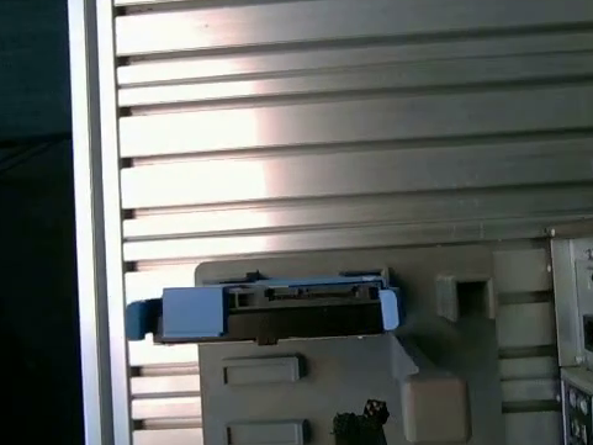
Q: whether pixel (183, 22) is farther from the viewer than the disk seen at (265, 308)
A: Yes.
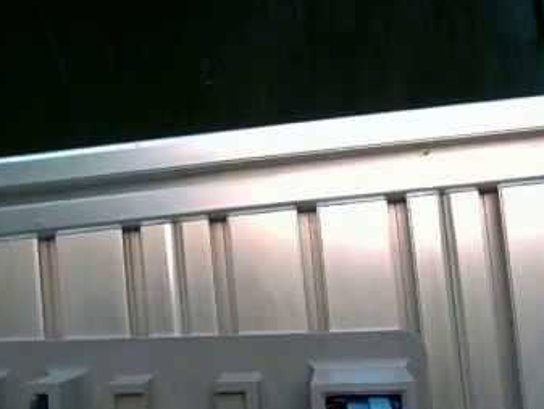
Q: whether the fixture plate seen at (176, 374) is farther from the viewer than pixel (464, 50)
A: No.
